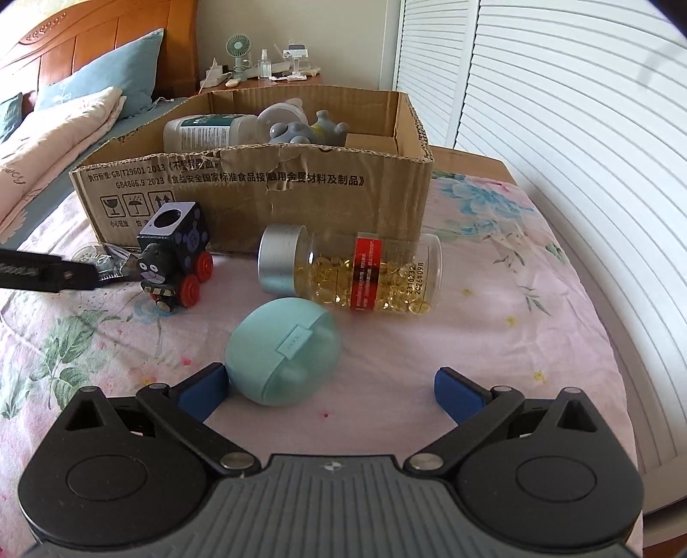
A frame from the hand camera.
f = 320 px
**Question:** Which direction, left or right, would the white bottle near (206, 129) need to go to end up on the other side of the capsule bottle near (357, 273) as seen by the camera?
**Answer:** Right.

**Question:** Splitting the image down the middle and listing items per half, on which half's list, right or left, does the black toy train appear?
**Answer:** Left.

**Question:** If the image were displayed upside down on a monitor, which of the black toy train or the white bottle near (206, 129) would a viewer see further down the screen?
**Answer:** The white bottle.

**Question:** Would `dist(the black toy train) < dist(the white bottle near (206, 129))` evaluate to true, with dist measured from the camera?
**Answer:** Yes.

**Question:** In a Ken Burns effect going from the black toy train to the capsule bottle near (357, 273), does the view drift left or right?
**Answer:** Right.

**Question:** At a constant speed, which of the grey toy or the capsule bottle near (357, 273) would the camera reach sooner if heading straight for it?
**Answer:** The capsule bottle.

